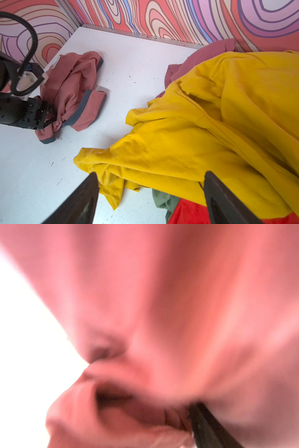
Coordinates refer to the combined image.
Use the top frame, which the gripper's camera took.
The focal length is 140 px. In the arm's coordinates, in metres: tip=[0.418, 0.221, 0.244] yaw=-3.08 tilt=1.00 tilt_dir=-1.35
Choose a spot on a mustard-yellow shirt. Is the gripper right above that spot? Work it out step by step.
Mustard-yellow shirt: at (236, 116)
Where the gripper would land: (168, 181)
Offset right in the picture ≈ 0.104 m
Offset up in the picture ≈ 0.072 m
Picture right, in the arm's axes = (cos(yaw), sin(yaw)) = (cos(-3.08), sin(-3.08)) = (-0.998, -0.062)
Picture up, in the arm's axes = (-sin(yaw), cos(yaw)) = (0.062, -0.998)
Move = offset right · picture right + offset up · picture up = 0.104 · (-0.998, -0.062) + 0.072 · (0.062, -0.998) = (-0.099, -0.078) m
Goal = tip + move = (0.418, 0.221) + (-0.099, -0.078) = (0.319, 0.143) m
Distance to move = √((-0.099)² + (-0.078)²) = 0.126 m
Lined up (within 0.02 m)? 0.126 ≥ 0.02, so no
